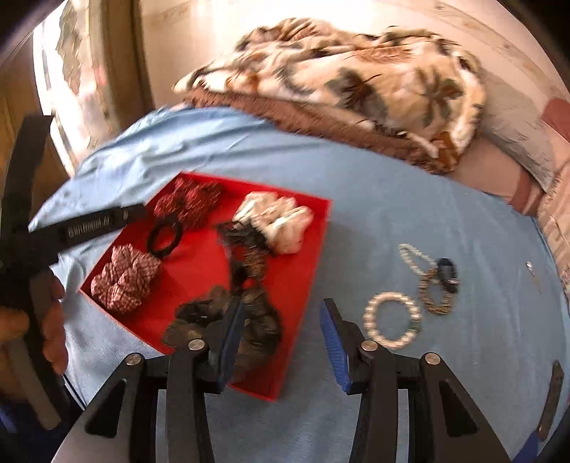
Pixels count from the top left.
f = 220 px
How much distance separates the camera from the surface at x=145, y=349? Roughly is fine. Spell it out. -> Seventeen centimetres.
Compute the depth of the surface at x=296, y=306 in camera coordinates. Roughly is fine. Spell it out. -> Twenty-one centimetres.
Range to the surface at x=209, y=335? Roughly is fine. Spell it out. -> Eight centimetres.
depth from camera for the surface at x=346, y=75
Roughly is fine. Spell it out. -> Thirty-four centimetres.
